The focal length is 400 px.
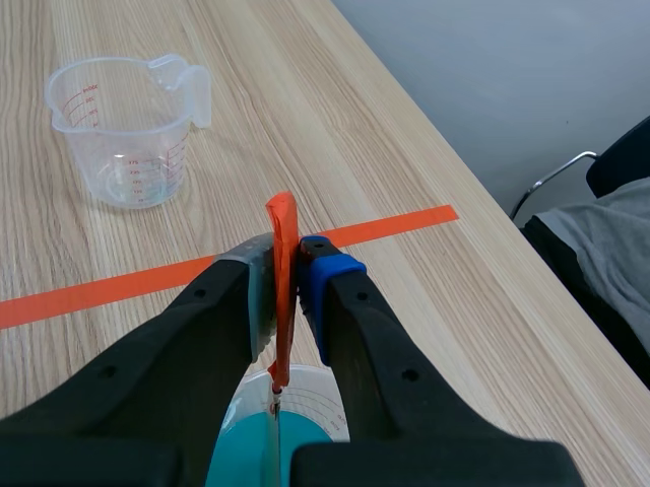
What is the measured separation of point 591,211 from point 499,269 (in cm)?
36.8

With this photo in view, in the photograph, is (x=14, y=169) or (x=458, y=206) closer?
(x=14, y=169)

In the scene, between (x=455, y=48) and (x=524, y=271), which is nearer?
(x=524, y=271)

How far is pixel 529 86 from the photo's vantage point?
0.774m

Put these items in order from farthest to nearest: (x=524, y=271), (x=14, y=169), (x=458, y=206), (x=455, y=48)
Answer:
(x=455, y=48) → (x=458, y=206) → (x=524, y=271) → (x=14, y=169)

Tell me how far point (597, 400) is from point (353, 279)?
0.337 meters

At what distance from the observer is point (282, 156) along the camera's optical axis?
1.328 feet

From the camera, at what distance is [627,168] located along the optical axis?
0.703 m

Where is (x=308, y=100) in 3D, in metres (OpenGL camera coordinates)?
(-0.027, 0.167, -0.471)

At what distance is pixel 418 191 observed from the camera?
0.425m

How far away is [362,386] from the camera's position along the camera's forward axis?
75mm

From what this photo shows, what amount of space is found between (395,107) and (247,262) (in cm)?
45.7

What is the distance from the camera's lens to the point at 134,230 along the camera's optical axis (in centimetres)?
31.3

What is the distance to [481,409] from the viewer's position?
0.975 ft

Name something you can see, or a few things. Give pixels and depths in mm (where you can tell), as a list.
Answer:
- cup (127, 126)
- beaker (306, 390)
- liquid (245, 458): 213 mm

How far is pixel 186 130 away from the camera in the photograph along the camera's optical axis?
28.6cm

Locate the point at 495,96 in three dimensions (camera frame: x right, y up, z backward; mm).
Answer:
(336, 296, -809)

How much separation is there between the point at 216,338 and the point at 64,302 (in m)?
0.240
